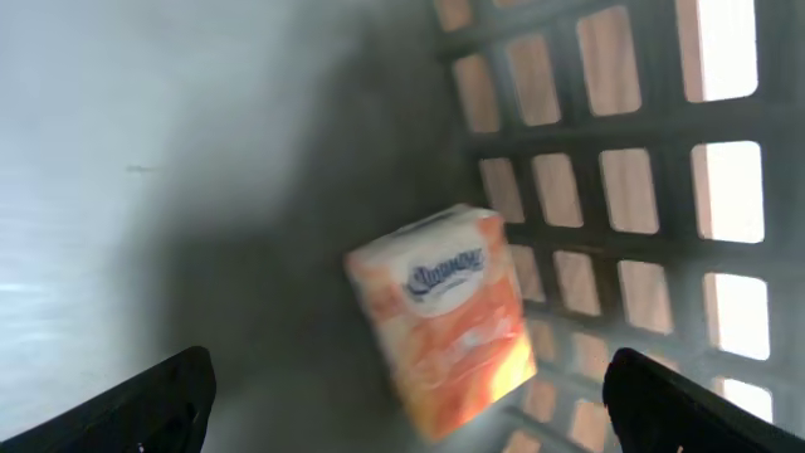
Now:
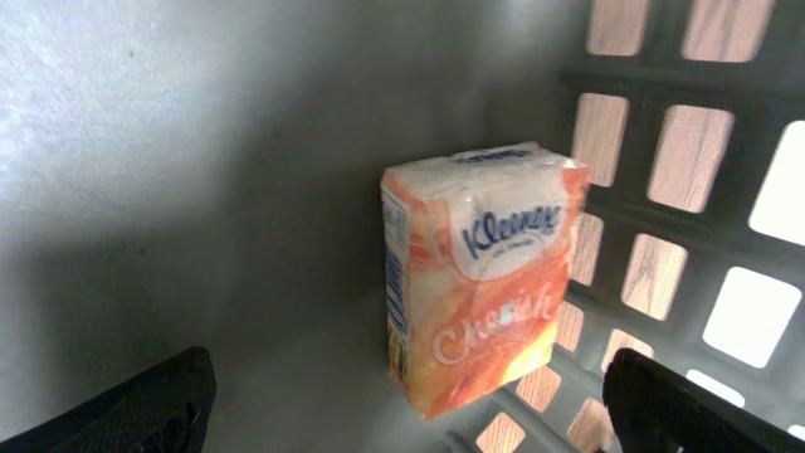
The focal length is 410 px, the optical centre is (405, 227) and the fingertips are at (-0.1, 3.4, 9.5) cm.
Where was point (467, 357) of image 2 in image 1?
[448, 380]
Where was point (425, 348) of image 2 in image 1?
[410, 379]
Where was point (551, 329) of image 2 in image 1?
[521, 344]
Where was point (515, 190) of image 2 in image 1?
[437, 244]
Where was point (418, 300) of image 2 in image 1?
[389, 342]
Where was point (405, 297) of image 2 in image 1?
[383, 343]
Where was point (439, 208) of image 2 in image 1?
[381, 272]
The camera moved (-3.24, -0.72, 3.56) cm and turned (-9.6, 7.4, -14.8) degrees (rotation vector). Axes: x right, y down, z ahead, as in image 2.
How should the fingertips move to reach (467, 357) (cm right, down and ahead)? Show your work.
Same point in image 1: (448, 380)
Lens distortion: small
Without the rotation = (448, 380) rotated by (9.6, -7.4, 14.8) degrees = (365, 305)
Shift in x = 365 - 467 = -102 px
Pixels from centre = 365 - 405 = -40 px
Depth = (focal length * move right - pixels from centre * move ahead) / shift = (410 * (-3.24) - (-40) * 3.56) / (-102) = (-1328.4 - (-142.4)) / (-102) = -1186 / (-102) = 11.6 cm
Right of the camera = (x - centre x) * depth / focal length = (467 - 405) * 11.6 / 410 = 1.8 cm
Down from the camera = (y - centre y) * depth / focal length = (357 - 227) * 11.6 / 410 = 3.7 cm
From the fingertips = (right, down, depth) - fingertips = (1.8, 3.7, 11.6) - (-0.1, 3.4, 9.5) = (1.9, 0.3, 2.1) cm
Is that point where the fingertips would close? no
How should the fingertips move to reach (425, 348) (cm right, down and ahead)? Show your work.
Same point in image 1: (410, 379)
Lens distortion: small
Without the rotation = (410, 379) rotated by (9.6, -7.4, 14.8) degrees = (329, 296)
Shift in x = 329 - 425 = -96 px
Pixels from centre = 329 - 405 = -76 px
Depth = (focal length * move right - pixels from centre * move ahead) / shift = (410 * (-3.24) - (-76) * 3.56) / (-96) = (-1328.4 - (-270.56)) / (-96) = -1057.84 / (-96) = 11.0 cm
Right of the camera = (x - centre x) * depth / focal length = (425 - 405) * 11.0 / 410 = 0.5 cm
Down from the camera = (y - centre y) * depth / focal length = (348 - 227) * 11.0 / 410 = 3.2 cm
From the fingertips = (right, down, depth) - fingertips = (0.5, 3.2, 11.0) - (-0.1, 3.4, 9.5) = (0.6, -0.2, 1.5) cm
Is that point where the fingertips would close? maybe
